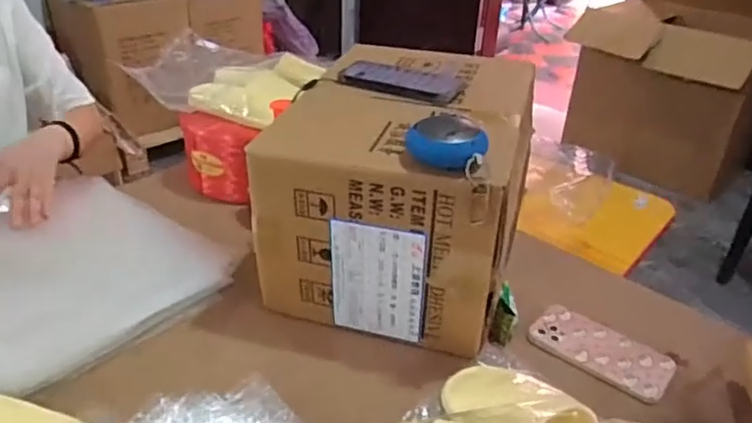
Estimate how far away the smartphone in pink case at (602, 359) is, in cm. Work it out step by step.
Edge pixels: (535, 319), (668, 385)
Real size ≈ 18.0 cm
Size in the image = √((668 − 535)² + (385 − 319)²) = 148 px
Focal length ≈ 610 px
Depth = focal length × real size ÷ size in the image = 610 × 18.0 ÷ 148 = 74.2 cm
